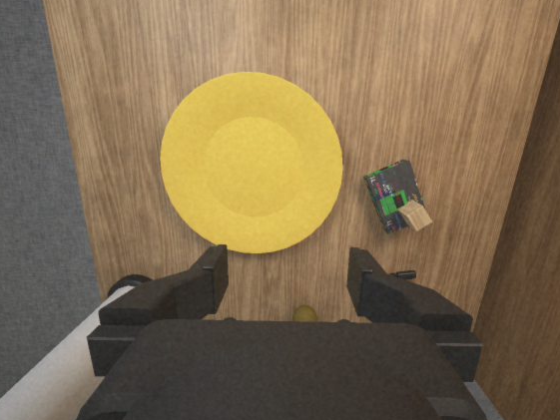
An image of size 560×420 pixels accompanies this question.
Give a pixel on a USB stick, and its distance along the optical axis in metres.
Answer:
[404,274], 0.428 metres

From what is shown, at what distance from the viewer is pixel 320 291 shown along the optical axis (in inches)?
17.99

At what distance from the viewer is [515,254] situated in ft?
1.58

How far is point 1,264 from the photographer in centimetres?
118.6

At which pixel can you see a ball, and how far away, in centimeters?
(304, 314), 43.2 centimeters

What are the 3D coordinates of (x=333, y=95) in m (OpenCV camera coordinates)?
(0.079, -0.166, 0.357)

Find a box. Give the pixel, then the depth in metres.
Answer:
(393, 193), 0.373 metres

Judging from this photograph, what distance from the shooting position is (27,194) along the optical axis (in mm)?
1078

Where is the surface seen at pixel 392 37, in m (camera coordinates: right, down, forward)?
(0.155, -0.236, 0.330)

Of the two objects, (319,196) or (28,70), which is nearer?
(319,196)

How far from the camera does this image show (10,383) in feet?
4.59

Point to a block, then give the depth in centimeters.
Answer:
(415, 215), 34.9 centimeters

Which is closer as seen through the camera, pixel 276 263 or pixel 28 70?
pixel 276 263

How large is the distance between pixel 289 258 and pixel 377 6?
391 millimetres

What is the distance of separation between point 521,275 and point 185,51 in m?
0.70

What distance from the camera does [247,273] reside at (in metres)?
0.45

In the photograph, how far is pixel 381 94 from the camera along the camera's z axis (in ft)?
1.16

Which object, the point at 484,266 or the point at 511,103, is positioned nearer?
the point at 511,103

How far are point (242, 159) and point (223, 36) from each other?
167 mm

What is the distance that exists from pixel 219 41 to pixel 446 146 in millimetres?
364

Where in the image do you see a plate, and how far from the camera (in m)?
(252, 162), 0.388 m

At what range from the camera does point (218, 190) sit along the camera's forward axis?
404 millimetres
